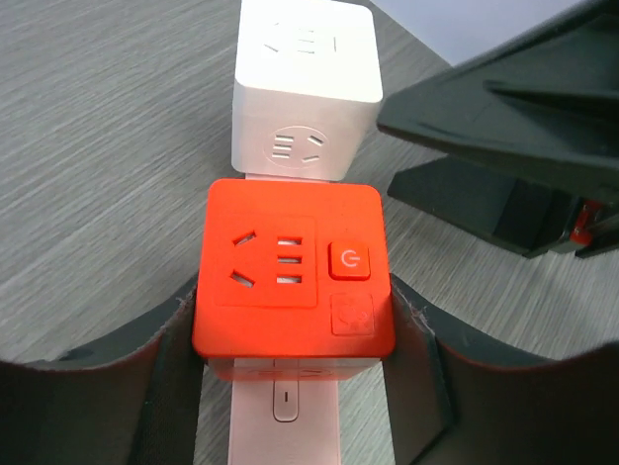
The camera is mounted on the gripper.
[request] Of point (353, 117) and the red cube plug @ (294, 277), which has the smaller depth? Reply in plain English.
[reply] It looks like the red cube plug @ (294, 277) is nearer.
[request] distance from camera to the pink power strip @ (284, 420)? Reply in plain English.
[reply] Maybe 0.153 metres.
[request] What is the depth value of the white cube plug @ (305, 90)? Reply in plain English.
[reply] Depth: 0.149 metres.
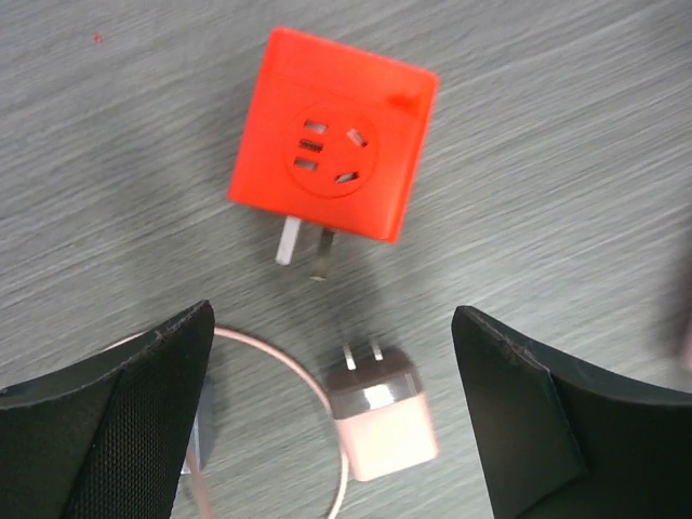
[request] Of the red socket cube @ (333, 146) and the pink plug @ (381, 422), which has the smaller depth? Reply in plain English.
[reply] It looks like the red socket cube is nearer.
[request] distance from camera to point (625, 95)? Reply in plain English.
[reply] Maybe 0.206 metres.
[request] What is the depth value of point (147, 399)? Reply in plain English.
[reply] Depth: 0.096 metres.
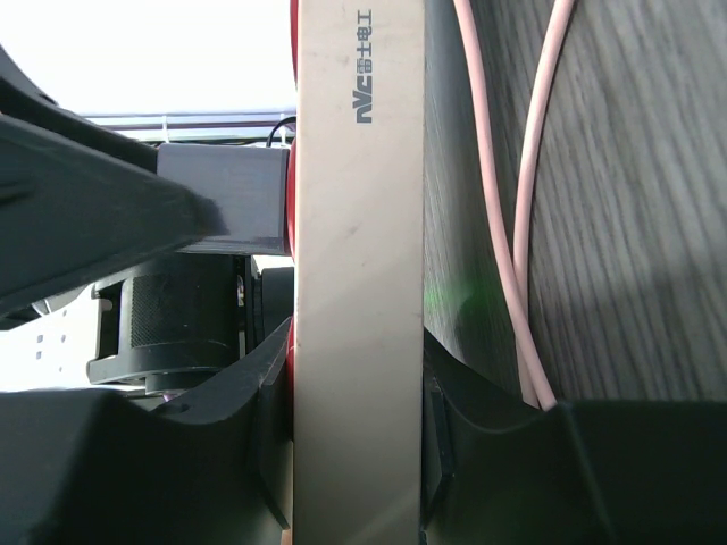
[request] Of point (21, 295) and point (48, 351), which has the smaller depth? Reply in plain English.
[reply] It looks like point (21, 295) is nearer.
[request] distance from camera to the plug @ (225, 215)? Reply in plain English.
[reply] Maybe 0.117 metres.
[request] What is the depth value of point (184, 413)? Reply in plain English.
[reply] Depth: 0.066 metres.
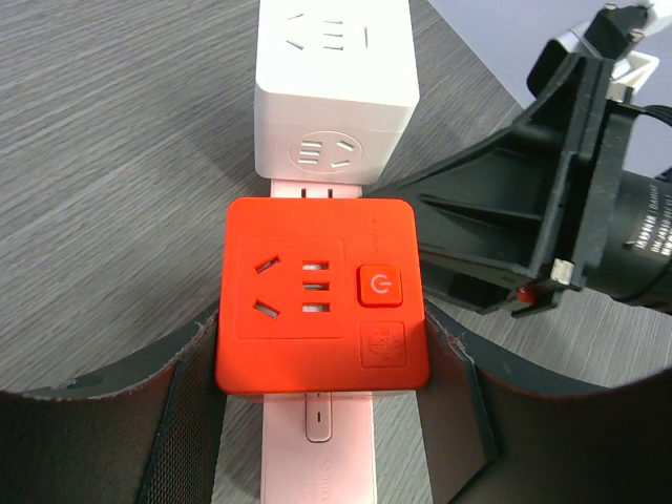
[request] Of point (471, 318) and the white plastic cube adapter @ (336, 74), which has the smaller depth? Reply in plain English.
[reply] It looks like the white plastic cube adapter @ (336, 74) is nearer.
[request] distance from camera to the pale pink plastic power strip @ (315, 462)? Reply in plain English.
[reply] Maybe 0.157 metres.
[request] What is the depth value of point (281, 311)? Reply in plain English.
[reply] Depth: 0.116 metres.
